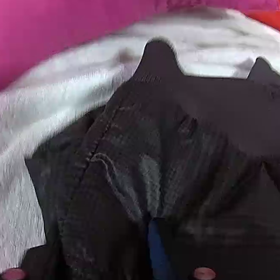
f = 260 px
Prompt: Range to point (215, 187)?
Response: About 5.6 inches

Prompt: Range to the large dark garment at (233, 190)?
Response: About 5.7 inches

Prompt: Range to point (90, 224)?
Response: About 4.4 inches

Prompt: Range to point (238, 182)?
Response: About 5.9 inches

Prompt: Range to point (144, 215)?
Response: About 4.8 inches

